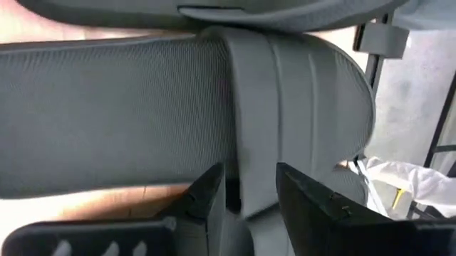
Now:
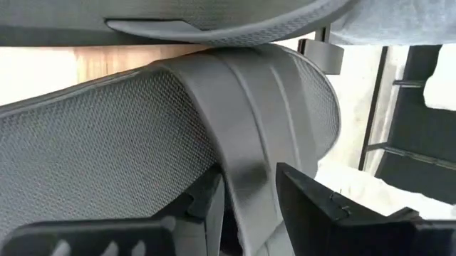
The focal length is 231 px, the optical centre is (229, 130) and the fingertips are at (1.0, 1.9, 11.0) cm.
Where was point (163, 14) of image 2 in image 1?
[226, 2]
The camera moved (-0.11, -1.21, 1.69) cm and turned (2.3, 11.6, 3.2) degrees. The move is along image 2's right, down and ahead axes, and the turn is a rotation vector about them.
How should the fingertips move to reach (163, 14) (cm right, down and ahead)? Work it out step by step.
Match in image 1: (226, 2)
Lens distortion: small
Corrected for the turn = (226, 2) rotated by (-2.3, -11.6, -3.2) degrees = (172, 12)
Shift in x = 172 − 163 = 9 px, too small to triangulate
Depth by eye ≈ 11.9 cm
Right of the camera = (x − centre x) × depth ÷ focal length = (163 − 229) × 11.9 ÷ 231 = -3.4 cm
Down from the camera = (y − centre y) × depth ÷ focal length = (14 − 130) × 11.9 ÷ 231 = -6.0 cm
Offset = (right, down, depth) − fingertips = (-3.4, -6.0, 11.9) − (1.0, 1.9, 11.0) = (-4.4, -7.9, 0.9) cm
If I closed now, would that point be between the fingertips? no
